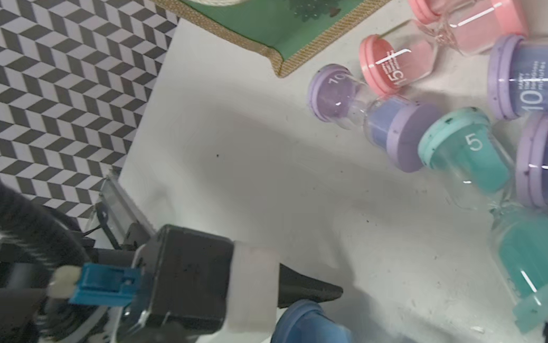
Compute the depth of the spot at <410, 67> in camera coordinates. Roughly 22.9 cm.
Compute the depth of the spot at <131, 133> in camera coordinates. Roughly 74.6 cm.
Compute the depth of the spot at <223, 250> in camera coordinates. Roughly 14.3 cm.
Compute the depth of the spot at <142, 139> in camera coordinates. Roughly 63.9 cm.
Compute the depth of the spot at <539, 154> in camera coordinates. Roughly 13.6 cm.
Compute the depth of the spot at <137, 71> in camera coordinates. Roughly 71.3 cm.
